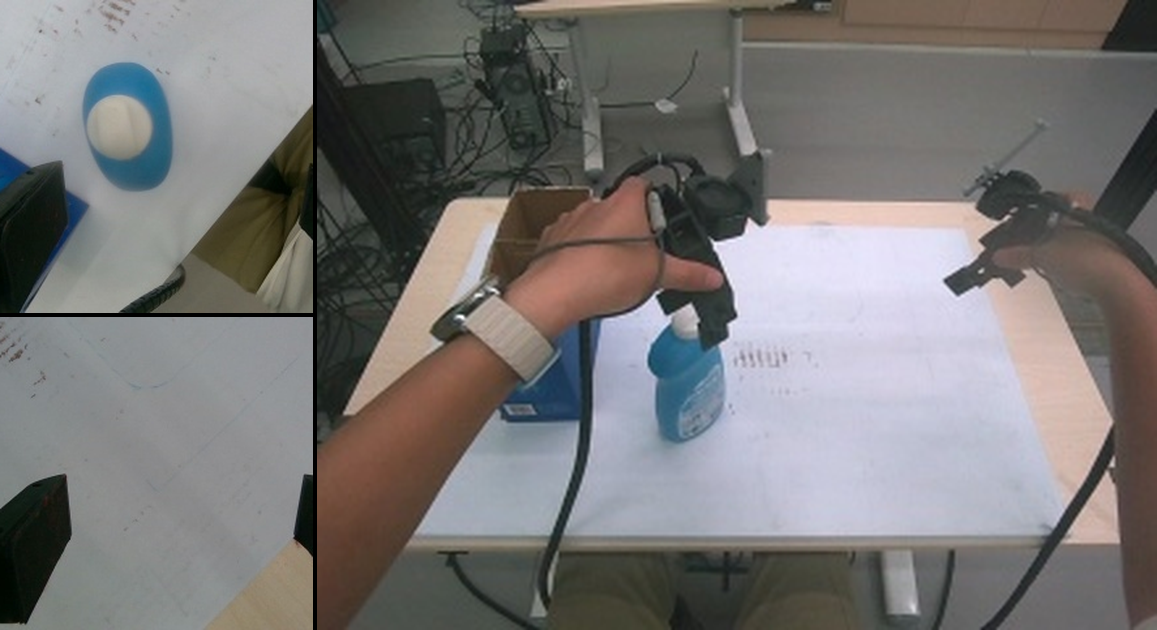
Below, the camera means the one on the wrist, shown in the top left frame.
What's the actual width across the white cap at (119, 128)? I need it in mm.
about 31 millimetres

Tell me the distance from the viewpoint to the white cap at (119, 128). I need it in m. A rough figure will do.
about 0.13 metres

